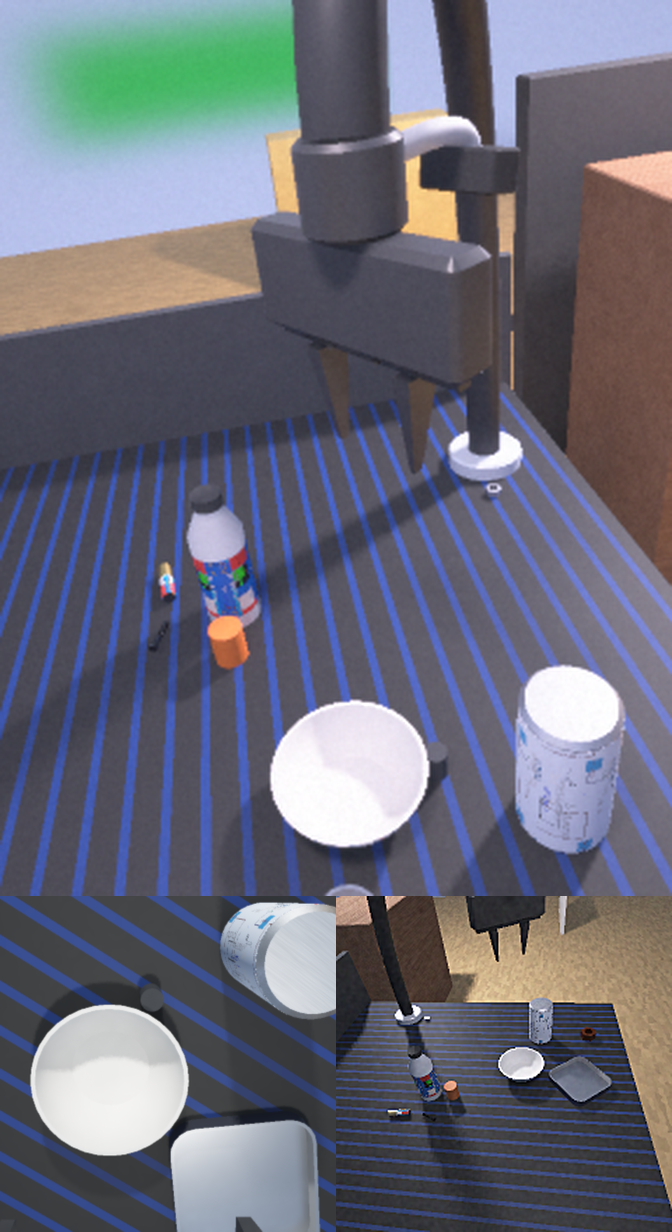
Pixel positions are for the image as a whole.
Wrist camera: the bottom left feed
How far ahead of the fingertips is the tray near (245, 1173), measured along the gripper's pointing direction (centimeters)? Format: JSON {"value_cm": 29.2}
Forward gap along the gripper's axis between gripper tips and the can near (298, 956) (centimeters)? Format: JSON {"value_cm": 17.3}
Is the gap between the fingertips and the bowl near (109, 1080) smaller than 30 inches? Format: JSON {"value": true}
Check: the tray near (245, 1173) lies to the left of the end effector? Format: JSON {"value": false}
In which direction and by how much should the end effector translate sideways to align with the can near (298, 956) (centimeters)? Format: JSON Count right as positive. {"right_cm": 9.7}
